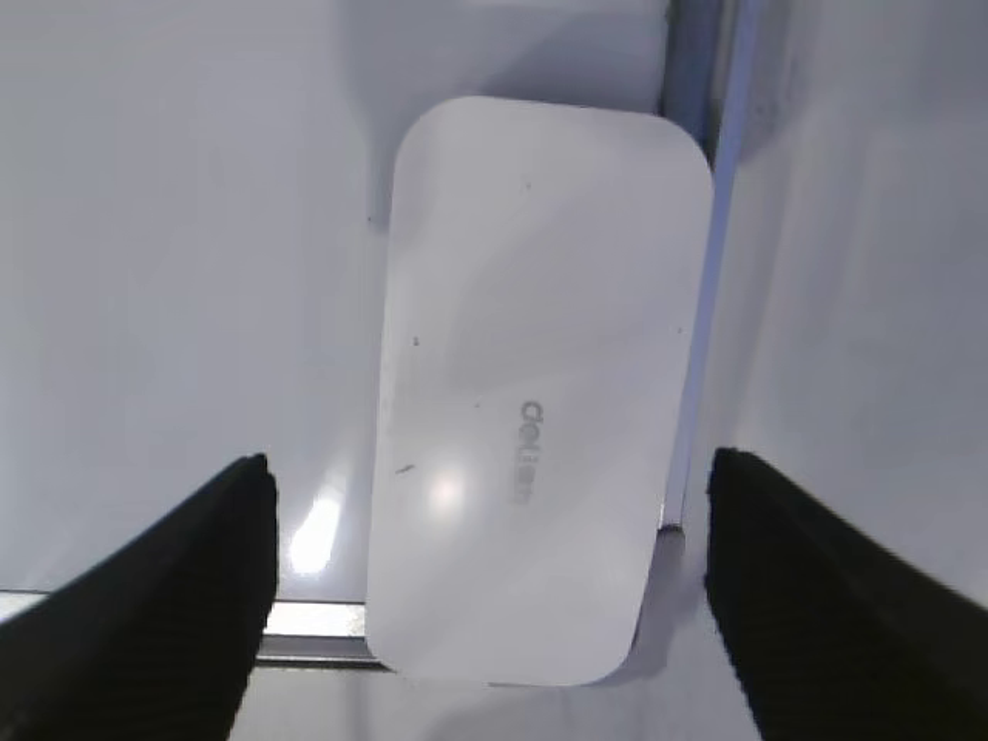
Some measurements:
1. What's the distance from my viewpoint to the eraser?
~0.156 metres
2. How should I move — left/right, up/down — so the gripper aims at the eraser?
0.009 metres right; 0.000 metres up
